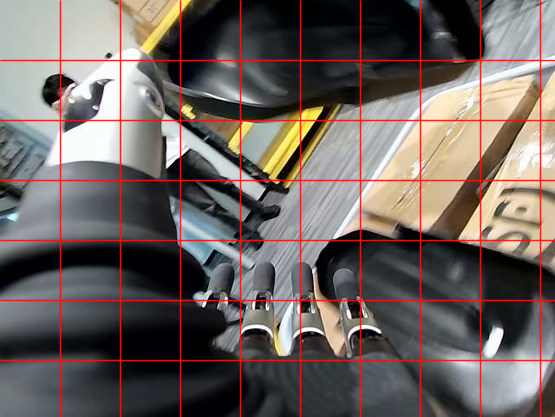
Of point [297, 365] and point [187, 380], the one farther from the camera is point [297, 365].
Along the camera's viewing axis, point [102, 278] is 54 mm out.
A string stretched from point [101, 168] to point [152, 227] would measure 23 mm.
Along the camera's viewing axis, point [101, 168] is 74 mm out.
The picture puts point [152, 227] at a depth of 70 mm.
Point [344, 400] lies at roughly 68 mm from the camera.
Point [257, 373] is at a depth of 67 mm.
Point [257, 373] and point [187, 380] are 24 mm apart.
